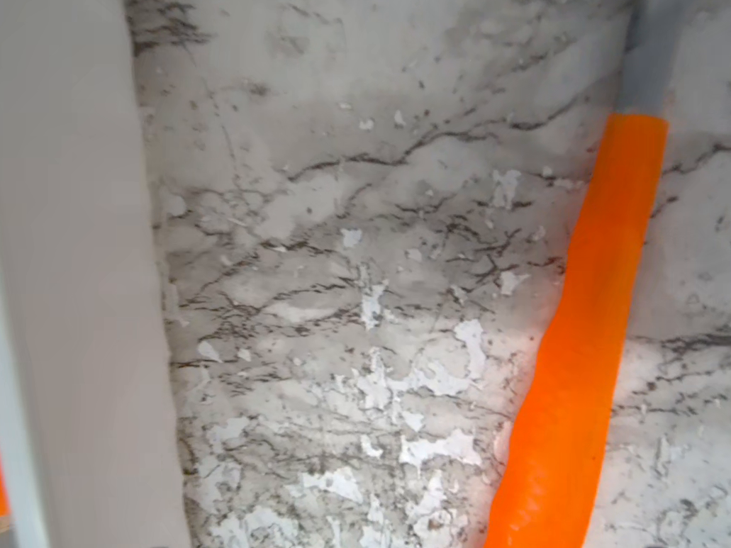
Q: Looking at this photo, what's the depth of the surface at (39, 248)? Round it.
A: 10 centimetres, roughly.
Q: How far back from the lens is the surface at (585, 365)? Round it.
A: 13 centimetres, roughly.
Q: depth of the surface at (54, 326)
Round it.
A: 11 centimetres.
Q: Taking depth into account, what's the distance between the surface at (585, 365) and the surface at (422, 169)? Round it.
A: They're about 7 centimetres apart.
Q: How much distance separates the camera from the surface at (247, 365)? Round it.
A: Approximately 17 centimetres.
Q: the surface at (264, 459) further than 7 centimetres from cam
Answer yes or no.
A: yes
